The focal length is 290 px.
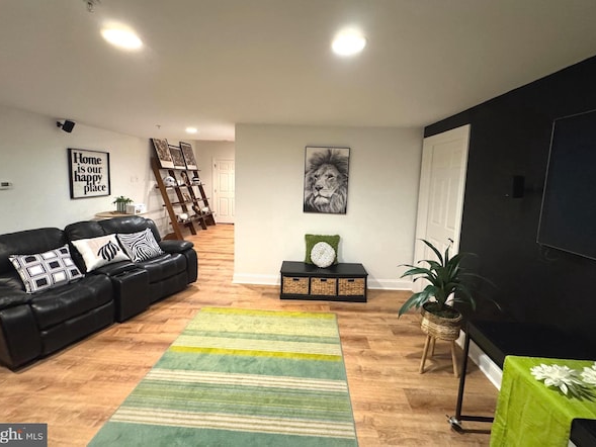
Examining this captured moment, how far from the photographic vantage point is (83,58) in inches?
69.9

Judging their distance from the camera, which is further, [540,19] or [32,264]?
[32,264]

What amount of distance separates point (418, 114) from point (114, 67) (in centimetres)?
272

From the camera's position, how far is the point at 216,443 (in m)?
1.66

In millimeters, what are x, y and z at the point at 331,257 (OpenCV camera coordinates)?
(442, 447, 3874)

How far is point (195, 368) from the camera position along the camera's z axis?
2.30 m

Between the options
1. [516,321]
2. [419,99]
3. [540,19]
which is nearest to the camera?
[540,19]

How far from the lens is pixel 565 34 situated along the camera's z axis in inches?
52.3

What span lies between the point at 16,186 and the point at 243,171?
103 inches

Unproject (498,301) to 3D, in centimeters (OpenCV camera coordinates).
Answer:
(153, 60, 224)

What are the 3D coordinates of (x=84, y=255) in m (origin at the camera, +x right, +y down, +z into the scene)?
(-2.19, 0.33, 3.01)

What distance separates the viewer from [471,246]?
2665 millimetres

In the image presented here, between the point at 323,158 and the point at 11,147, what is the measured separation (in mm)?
3638

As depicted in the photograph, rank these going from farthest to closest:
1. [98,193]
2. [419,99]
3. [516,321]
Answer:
[98,193], [419,99], [516,321]

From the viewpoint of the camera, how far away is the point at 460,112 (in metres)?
2.90

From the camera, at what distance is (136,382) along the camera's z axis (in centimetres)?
214

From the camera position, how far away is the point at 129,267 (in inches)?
124

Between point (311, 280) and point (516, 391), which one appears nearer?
point (516, 391)

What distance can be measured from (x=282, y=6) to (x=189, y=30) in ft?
1.66

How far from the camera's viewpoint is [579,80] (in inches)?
64.2

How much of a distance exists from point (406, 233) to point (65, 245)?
4.03m

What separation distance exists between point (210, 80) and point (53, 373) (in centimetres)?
248

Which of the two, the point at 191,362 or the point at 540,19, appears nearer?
the point at 540,19
